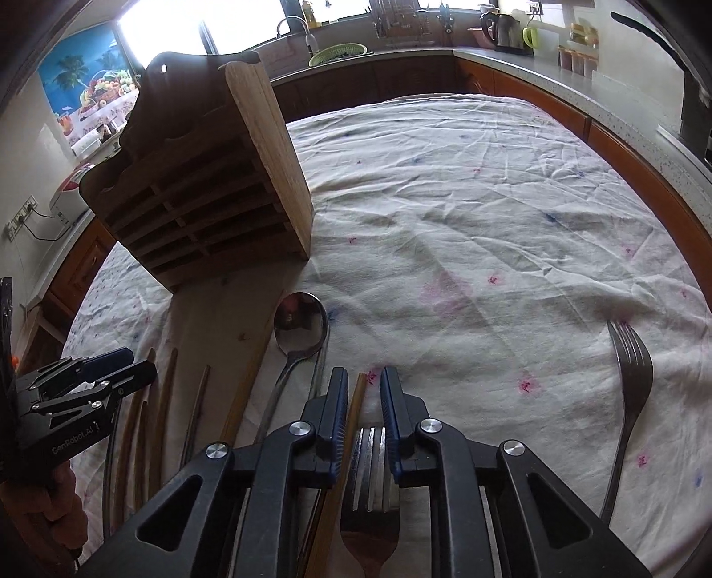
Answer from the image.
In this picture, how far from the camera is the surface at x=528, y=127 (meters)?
0.250
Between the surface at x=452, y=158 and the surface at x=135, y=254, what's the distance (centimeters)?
29.2
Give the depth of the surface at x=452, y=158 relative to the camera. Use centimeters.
22.3
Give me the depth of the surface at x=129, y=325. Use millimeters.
197
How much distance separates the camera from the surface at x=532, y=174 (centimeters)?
19.0
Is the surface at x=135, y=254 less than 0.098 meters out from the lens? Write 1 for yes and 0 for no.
0
